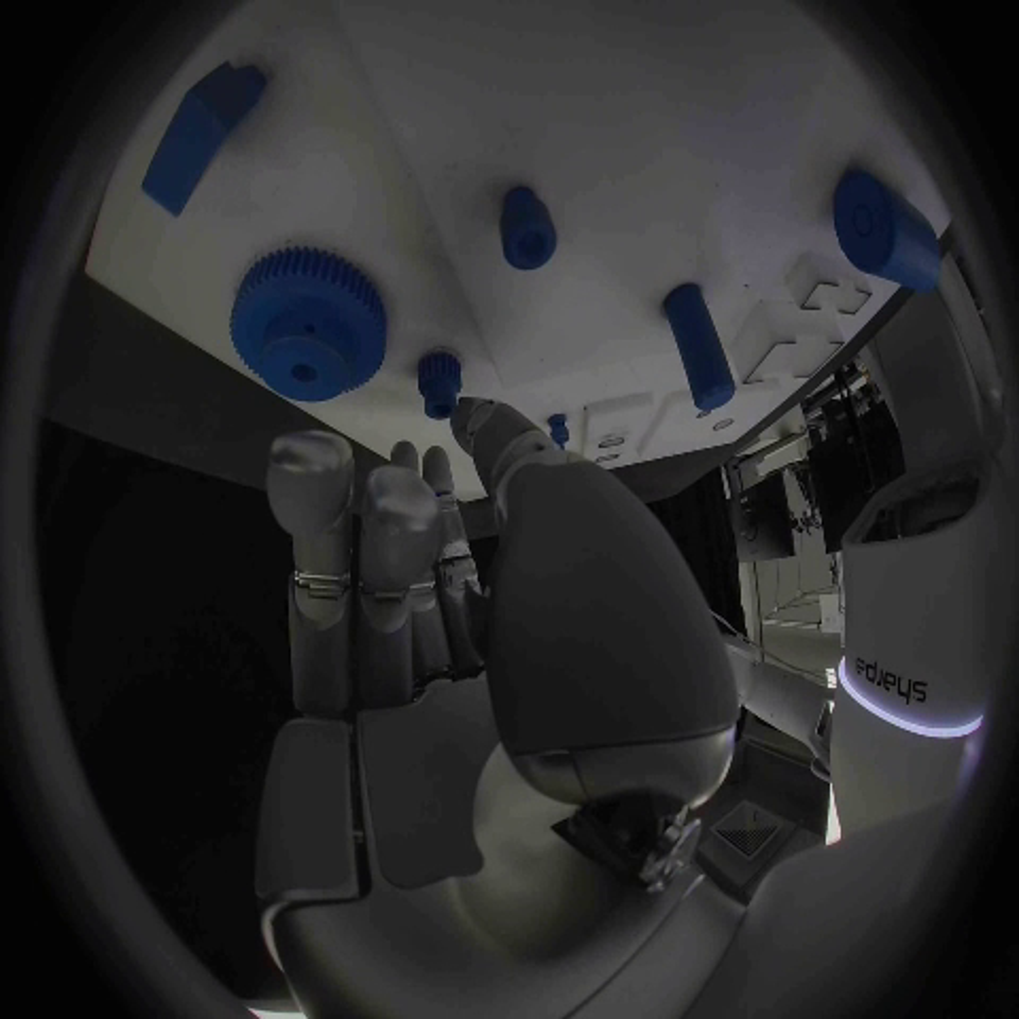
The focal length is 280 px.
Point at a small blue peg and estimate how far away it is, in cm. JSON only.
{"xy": [440, 383], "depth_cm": 12.3}
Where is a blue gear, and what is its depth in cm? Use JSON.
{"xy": [306, 323], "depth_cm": 7.2}
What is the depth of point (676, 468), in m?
0.40
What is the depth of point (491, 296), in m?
0.09
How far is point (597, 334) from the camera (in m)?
0.11
